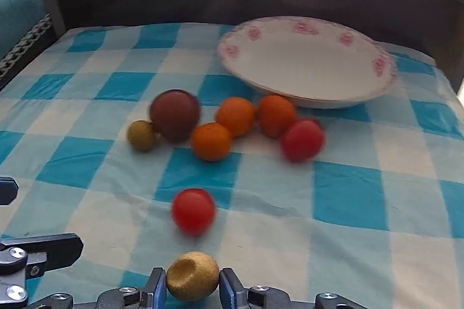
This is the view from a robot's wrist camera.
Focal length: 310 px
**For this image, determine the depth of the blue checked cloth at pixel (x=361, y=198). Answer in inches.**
7.5

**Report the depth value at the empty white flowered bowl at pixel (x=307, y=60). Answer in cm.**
28.9

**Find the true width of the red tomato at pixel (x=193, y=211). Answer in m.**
0.027

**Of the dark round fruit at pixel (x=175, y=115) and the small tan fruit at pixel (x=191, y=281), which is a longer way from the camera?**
dark round fruit

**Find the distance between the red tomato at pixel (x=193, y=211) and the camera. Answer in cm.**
18.1

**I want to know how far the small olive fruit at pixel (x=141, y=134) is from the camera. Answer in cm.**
23.4

